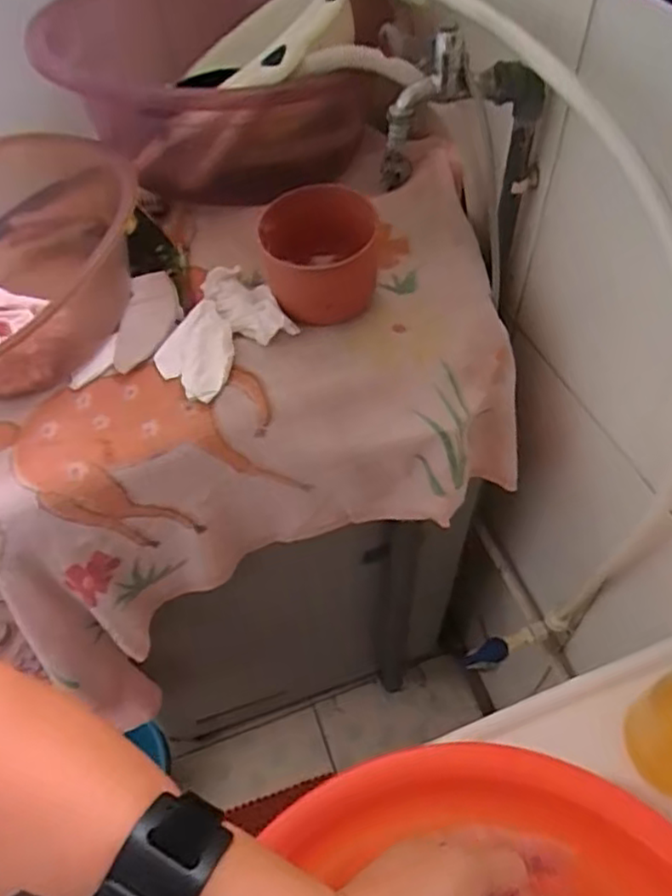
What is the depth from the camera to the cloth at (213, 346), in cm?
59.5
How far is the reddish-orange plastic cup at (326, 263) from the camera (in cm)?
58.6
